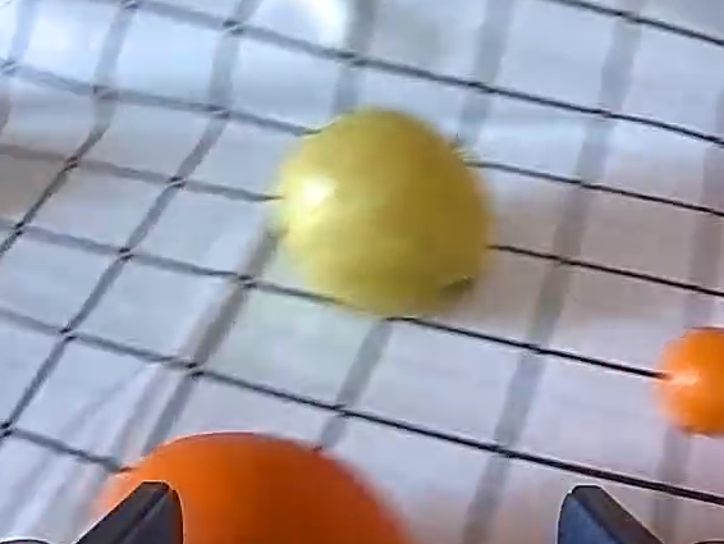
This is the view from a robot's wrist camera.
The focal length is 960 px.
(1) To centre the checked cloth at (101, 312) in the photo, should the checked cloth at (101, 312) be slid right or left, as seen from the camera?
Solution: right
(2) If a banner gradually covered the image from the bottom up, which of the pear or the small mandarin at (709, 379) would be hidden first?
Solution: the small mandarin
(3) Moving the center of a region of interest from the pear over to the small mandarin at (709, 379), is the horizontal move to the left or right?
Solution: right
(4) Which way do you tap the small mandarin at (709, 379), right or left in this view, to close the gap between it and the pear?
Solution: left
